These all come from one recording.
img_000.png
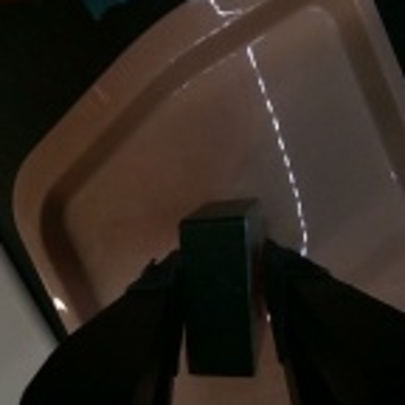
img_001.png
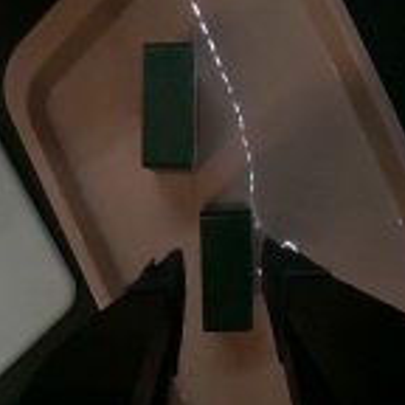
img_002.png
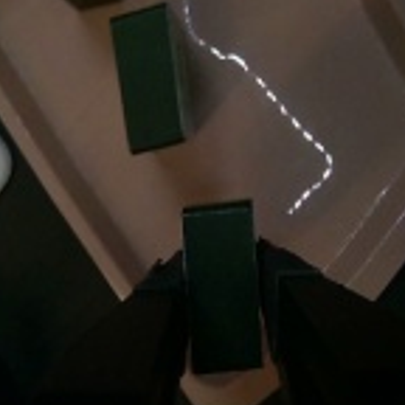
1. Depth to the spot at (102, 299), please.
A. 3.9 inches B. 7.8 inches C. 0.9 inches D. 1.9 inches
B
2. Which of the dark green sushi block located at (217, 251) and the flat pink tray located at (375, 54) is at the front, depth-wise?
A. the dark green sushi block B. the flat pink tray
A
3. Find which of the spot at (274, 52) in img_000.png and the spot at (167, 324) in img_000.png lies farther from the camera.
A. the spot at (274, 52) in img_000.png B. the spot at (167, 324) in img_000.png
A
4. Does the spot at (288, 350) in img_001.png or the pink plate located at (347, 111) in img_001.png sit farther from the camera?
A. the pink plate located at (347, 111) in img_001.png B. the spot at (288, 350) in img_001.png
A
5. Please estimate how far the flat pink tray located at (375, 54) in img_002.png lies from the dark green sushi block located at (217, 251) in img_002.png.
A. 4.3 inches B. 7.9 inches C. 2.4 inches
A
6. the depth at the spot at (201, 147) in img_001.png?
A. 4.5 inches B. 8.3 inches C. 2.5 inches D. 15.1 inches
B
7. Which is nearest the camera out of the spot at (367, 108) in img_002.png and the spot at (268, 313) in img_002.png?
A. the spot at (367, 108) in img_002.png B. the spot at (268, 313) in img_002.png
B
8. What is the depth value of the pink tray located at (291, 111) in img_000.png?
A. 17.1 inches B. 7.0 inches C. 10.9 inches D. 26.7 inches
B
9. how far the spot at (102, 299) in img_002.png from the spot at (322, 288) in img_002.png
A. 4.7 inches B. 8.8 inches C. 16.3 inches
A
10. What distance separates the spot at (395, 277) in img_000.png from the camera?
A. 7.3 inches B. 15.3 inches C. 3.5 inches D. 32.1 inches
A
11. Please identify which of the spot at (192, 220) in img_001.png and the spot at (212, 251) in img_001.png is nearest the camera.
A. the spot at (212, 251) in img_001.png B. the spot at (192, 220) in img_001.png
A
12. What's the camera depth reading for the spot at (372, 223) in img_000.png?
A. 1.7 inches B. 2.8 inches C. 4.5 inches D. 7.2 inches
D
